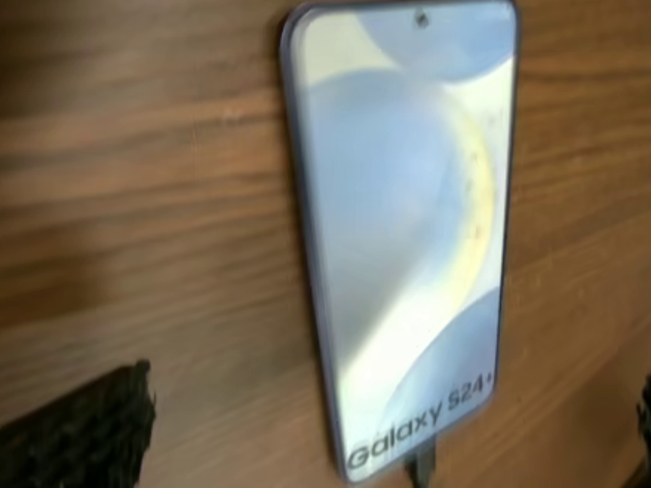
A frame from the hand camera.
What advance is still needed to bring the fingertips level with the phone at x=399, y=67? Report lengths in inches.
2.4 in.
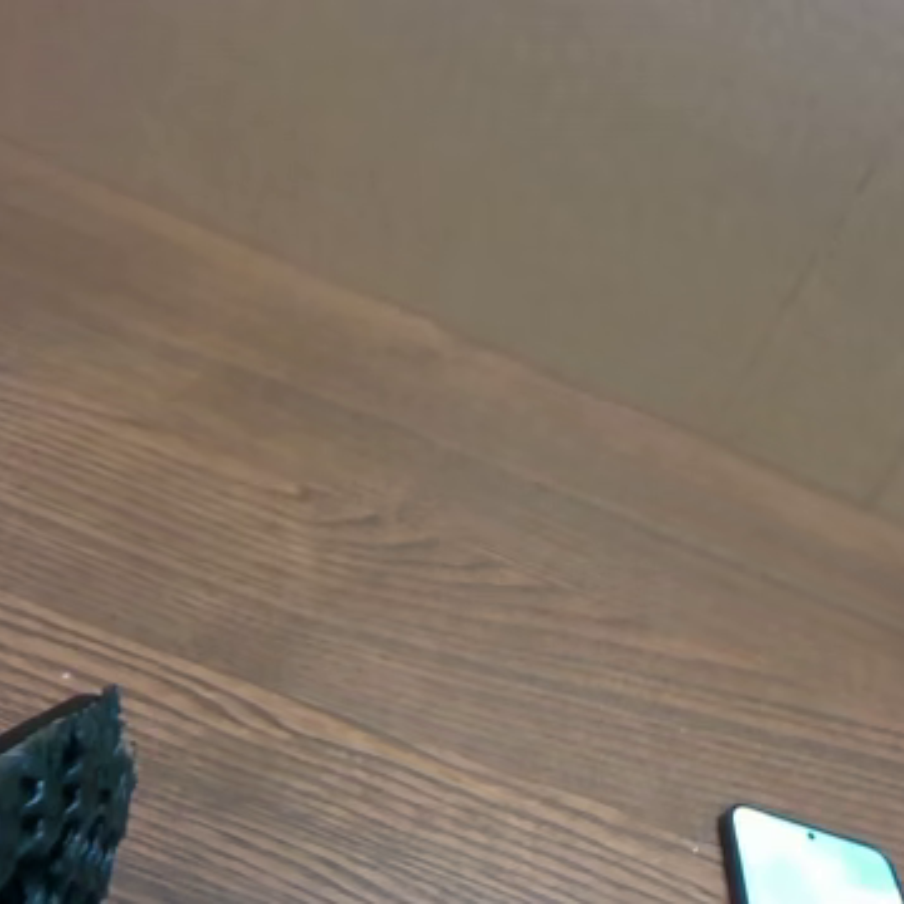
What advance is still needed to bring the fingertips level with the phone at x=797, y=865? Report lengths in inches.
5.4 in.
